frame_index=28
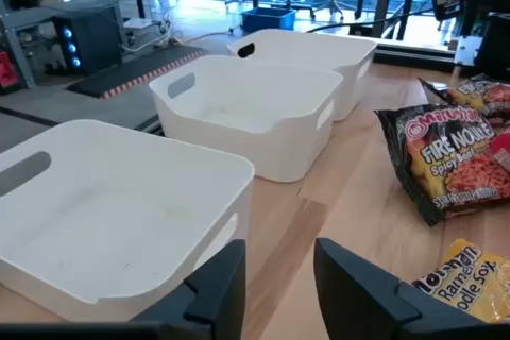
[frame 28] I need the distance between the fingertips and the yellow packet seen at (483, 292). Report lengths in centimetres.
18 cm
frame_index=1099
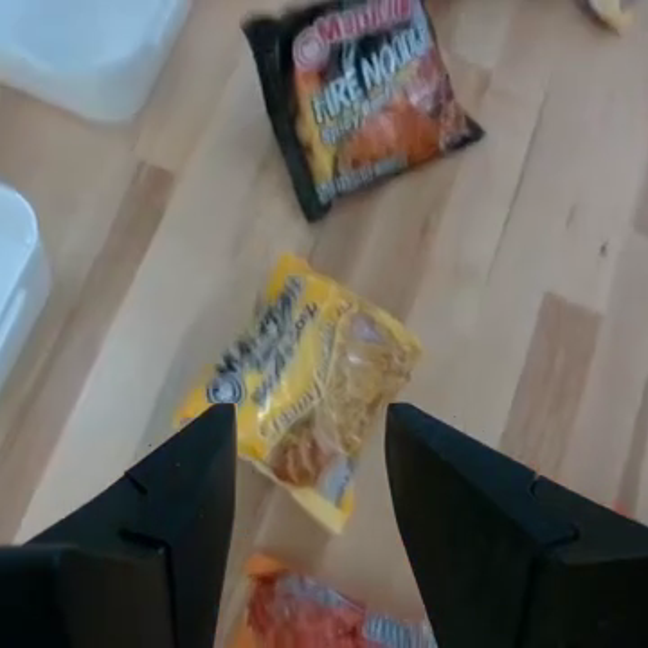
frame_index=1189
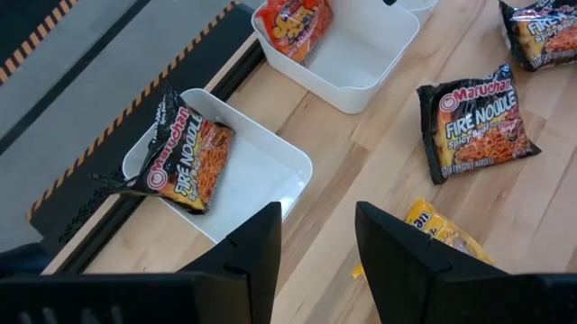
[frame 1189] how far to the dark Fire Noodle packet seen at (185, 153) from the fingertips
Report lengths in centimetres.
27 cm
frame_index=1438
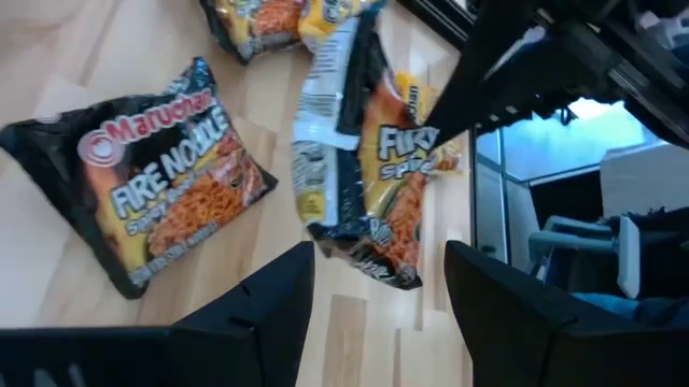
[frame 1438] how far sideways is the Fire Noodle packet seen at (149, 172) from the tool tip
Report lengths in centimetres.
14 cm to the left
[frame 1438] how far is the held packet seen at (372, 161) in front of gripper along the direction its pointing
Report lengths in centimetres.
6 cm
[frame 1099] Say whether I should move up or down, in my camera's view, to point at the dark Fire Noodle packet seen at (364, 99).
Up
